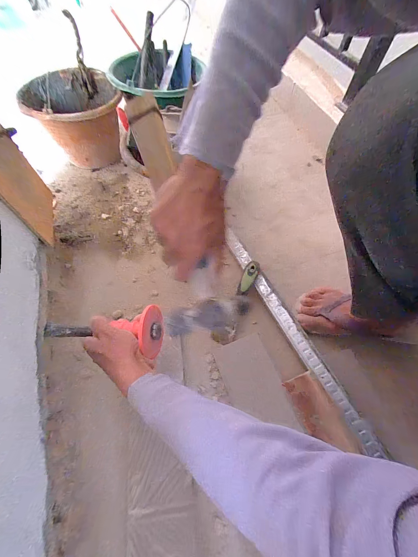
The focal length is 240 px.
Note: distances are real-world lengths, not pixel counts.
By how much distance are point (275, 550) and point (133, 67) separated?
938 mm

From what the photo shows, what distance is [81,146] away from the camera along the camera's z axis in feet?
2.112

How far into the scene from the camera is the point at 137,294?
0.524m

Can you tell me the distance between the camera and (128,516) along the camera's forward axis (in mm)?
348

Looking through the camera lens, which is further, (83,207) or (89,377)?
(83,207)

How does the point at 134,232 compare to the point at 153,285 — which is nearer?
the point at 153,285

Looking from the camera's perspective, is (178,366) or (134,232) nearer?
(178,366)

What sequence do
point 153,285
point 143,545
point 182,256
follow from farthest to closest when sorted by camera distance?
point 153,285 → point 143,545 → point 182,256

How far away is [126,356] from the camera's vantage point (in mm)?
302

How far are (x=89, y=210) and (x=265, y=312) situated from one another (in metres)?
0.514

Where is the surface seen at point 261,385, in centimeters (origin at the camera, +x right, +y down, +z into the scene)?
(9.6, 19.7, 43.9)

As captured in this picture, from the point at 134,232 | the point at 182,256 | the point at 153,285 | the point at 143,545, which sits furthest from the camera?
the point at 134,232

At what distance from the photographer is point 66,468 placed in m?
0.343

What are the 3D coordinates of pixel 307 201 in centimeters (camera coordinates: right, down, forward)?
(27.6, -21.6, 66.6)

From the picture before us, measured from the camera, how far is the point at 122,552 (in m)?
0.328

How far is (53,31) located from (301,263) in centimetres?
161.0

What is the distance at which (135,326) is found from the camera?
1.154 feet

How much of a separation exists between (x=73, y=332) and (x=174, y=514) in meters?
0.312

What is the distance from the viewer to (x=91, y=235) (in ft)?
1.916

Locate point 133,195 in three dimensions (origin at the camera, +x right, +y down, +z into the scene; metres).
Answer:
(-0.206, -0.227, 0.653)

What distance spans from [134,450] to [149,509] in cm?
8.0

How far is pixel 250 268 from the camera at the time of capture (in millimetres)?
504

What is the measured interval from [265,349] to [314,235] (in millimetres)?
328
